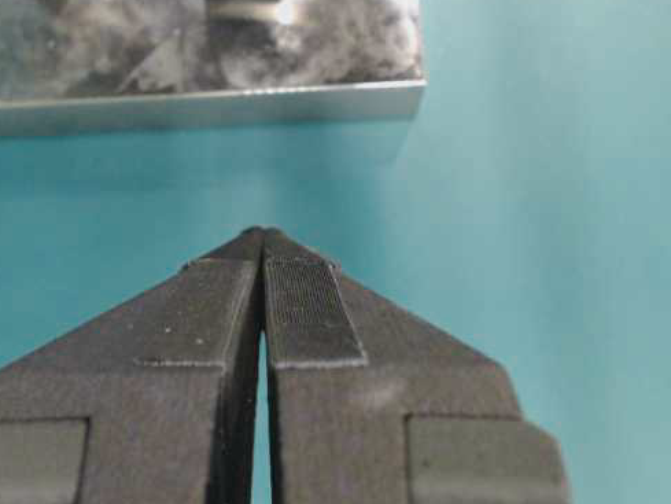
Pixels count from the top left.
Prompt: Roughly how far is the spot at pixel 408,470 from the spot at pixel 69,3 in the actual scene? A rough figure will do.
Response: 24 cm

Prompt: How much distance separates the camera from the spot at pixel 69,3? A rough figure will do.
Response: 27 cm

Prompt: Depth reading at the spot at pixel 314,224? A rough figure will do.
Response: 28 cm

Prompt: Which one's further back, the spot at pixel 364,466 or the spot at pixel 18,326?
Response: The spot at pixel 18,326

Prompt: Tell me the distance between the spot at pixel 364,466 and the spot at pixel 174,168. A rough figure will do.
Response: 22 cm

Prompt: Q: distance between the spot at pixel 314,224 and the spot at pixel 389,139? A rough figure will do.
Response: 4 cm

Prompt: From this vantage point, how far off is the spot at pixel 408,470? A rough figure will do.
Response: 8 cm

